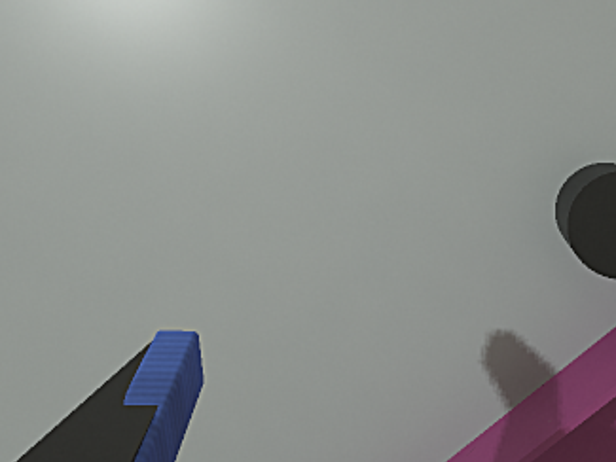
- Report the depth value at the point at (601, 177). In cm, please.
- I'd say 17.6 centimeters.
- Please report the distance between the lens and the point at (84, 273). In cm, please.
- Looks like 24.8 centimeters.
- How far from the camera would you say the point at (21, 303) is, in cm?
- Looks like 25.6 centimeters.
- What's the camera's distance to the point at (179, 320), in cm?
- I'd say 24.4 centimeters.
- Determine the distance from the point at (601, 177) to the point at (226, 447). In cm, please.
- I'd say 15.8 centimeters.
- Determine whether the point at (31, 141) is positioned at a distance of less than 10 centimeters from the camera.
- no
